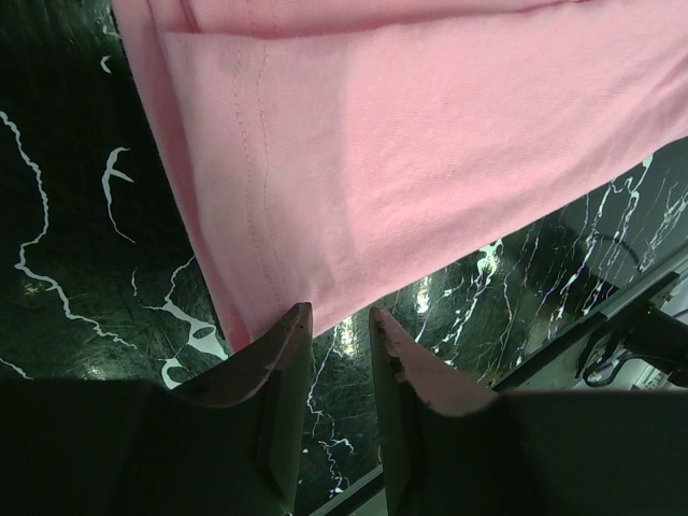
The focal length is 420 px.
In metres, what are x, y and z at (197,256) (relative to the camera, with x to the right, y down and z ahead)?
(-0.046, -0.002, 0.130)

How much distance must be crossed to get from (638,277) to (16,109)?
21.81 inches

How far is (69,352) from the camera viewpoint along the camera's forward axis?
0.125m

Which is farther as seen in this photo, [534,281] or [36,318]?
[534,281]

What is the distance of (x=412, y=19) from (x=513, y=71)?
0.058 meters

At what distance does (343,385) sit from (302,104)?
15.3 cm

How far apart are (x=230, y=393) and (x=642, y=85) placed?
269 mm

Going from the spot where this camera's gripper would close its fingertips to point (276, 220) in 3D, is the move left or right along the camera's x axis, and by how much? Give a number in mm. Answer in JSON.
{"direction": "left", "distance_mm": 21}

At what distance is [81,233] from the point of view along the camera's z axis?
110 millimetres

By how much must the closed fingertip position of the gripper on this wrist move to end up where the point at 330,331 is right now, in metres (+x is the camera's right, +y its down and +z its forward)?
(-0.005, 0.013, 0.043)

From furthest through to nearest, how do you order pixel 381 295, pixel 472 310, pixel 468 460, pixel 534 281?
pixel 534 281 → pixel 472 310 → pixel 381 295 → pixel 468 460

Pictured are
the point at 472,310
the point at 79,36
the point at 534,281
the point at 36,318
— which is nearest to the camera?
the point at 79,36

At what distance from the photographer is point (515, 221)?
8.40 inches

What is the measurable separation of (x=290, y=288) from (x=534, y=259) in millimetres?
197

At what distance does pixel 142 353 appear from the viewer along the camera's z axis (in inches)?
5.50

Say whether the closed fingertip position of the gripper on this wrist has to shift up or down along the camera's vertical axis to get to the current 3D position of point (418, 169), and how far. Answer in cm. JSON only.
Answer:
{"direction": "up", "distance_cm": 5.5}

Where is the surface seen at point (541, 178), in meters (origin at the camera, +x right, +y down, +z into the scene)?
(0.099, -0.042, 0.211)

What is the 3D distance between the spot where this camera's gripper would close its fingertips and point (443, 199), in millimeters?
71

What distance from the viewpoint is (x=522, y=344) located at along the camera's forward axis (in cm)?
35.4

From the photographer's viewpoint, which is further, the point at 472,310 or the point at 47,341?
the point at 472,310

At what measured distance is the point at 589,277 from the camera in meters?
0.368

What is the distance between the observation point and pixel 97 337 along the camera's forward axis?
127 millimetres

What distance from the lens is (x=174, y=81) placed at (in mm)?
99

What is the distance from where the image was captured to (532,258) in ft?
0.916

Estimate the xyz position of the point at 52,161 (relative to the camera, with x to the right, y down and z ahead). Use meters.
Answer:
(-0.070, -0.024, 0.098)

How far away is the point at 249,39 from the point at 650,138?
255 millimetres

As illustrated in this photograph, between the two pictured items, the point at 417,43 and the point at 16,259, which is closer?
the point at 16,259
